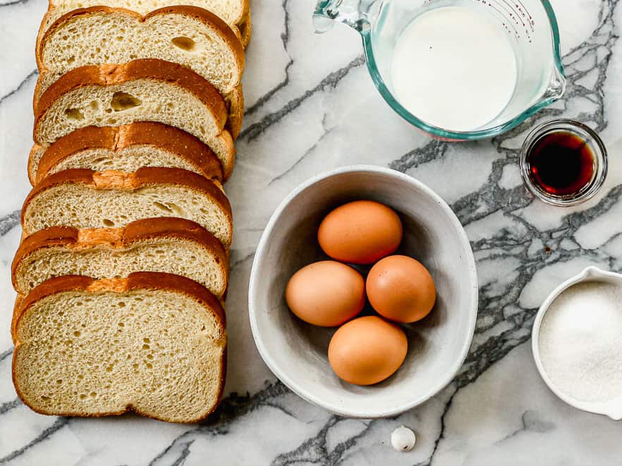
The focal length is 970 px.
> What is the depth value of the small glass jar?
Somewhere near 0.655 m.
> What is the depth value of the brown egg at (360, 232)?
Somewhere near 0.592 m.
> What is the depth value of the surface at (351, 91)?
Somewhere near 0.666 m.
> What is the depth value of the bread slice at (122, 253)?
Somewhere near 0.612 m.
